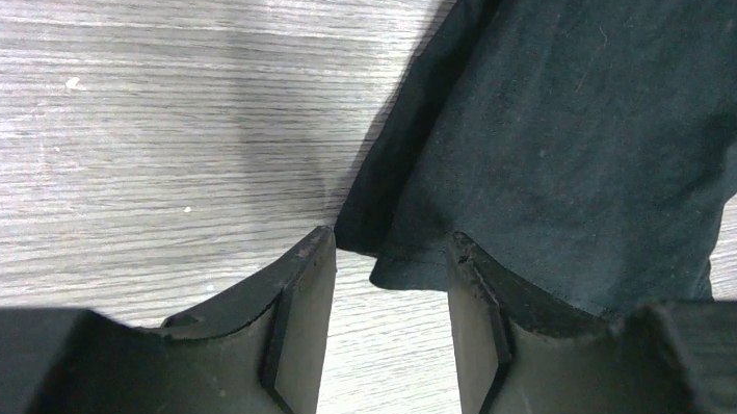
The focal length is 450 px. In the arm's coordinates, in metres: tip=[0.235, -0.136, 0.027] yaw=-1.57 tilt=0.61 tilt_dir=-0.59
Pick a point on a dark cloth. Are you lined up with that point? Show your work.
Dark cloth: pixel (627, 58)
Going straight down, the gripper lands at: (374, 218)
Offset right in the image ≈ 0.102 m
Offset up in the image ≈ 0.052 m
Image right, in the arm's axes = (cos(yaw), sin(yaw)) = (cos(-1.57), sin(-1.57)) = (0.001, -1.000)
Image up, in the arm's axes = (-sin(yaw), cos(yaw)) = (1.000, 0.001)
Move = offset right * image right + offset up * image up = 0.102 * (0.001, -1.000) + 0.052 * (1.000, 0.001) = (0.052, -0.102) m
New position = tip + move = (0.235, -0.136) + (0.052, -0.102) = (0.287, -0.238) m
Length of the move = sqrt(0.052^2 + (-0.102)^2) = 0.114 m
Lined up (within 0.02 m)? 0.114 >= 0.02, so no
